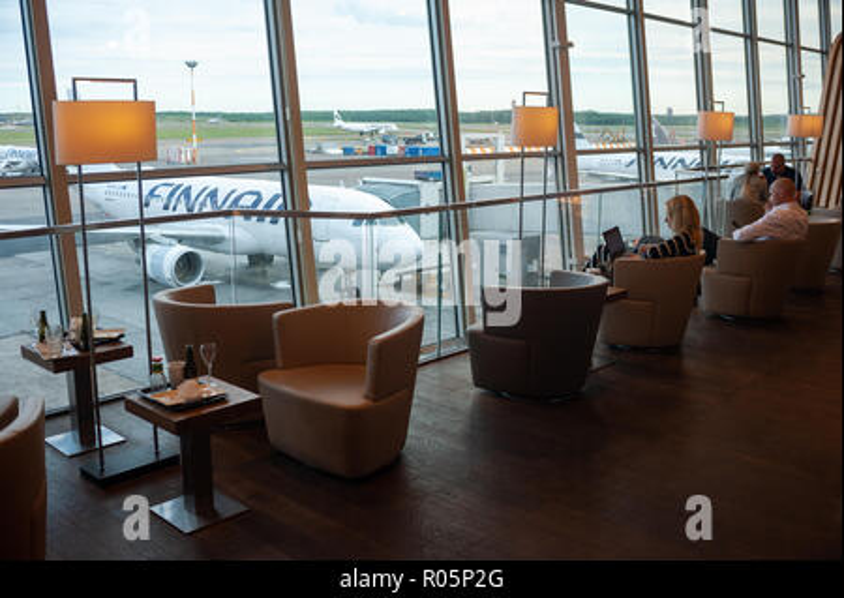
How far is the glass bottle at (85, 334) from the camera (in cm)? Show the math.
Edge pixels: (86, 312), (84, 350)
Physical span ≈ 20.1 cm
Span in the image = √((86 − 84)² + (350 − 312)²) = 38 px
Focal length ≈ 780 px
Distance = focal length × physical span ÷ span in the image = 780 × 20.1 ÷ 38 = 412.6 cm
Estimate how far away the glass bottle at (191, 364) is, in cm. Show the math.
Edge pixels: (190, 344), (190, 379)
Physical span ≈ 15.9 cm
Span in the image = 379 − 344 = 35 px
Distance = focal length × physical span ÷ span in the image = 780 × 15.9 ÷ 35 = 354.3 cm
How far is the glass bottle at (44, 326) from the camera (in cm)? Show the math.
Edge pixels: (43, 309), (43, 343)
Physical span ≈ 18.1 cm
Span in the image = 343 − 309 = 34 px
Distance = focal length × physical span ÷ span in the image = 780 × 18.1 ÷ 34 = 415.2 cm
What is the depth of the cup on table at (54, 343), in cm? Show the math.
Edge pixels: (54, 325), (56, 356)
Physical span ≈ 16.3 cm
Span in the image = √((56 − 54)² + (356 − 325)²) = 31 px
Distance = focal length × physical span ÷ span in the image = 780 × 16.3 ÷ 31 = 410.1 cm
